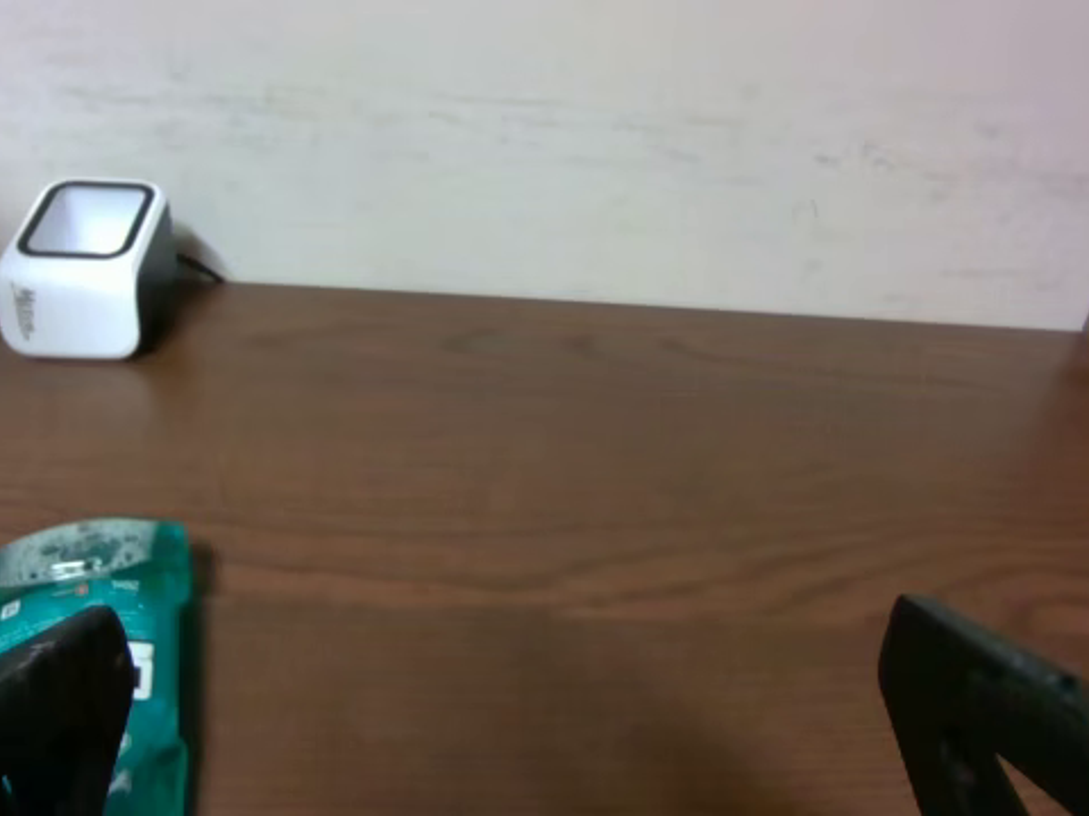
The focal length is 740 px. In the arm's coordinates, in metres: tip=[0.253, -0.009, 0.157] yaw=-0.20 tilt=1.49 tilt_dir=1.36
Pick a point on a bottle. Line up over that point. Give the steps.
Bottle: pixel (153, 731)
Where the gripper would land: below the picture
Gap right in the picture ≈ -0.105 m
Gap up in the picture ≈ 0.089 m
Picture right, in the arm's axes = (cos(yaw), sin(yaw)) = (cos(-0.20), sin(-0.20)) = (0.980, -0.199)
Picture up, in the arm's axes = (-sin(yaw), cos(yaw)) = (0.199, 0.980)
Move = gap right × picture right + gap up × picture up = -0.105 × (0.980, -0.199) + 0.089 × (0.199, 0.980) = (-0.085, 0.108) m
Goal = tip + move = (0.253, -0.009) + (-0.085, 0.108) = (0.168, 0.099) m
Distance to move = √((-0.085)² + 0.108²) = 0.137 m
Already lined up (within 0.02 m)? 0.137 ≥ 0.02, so no
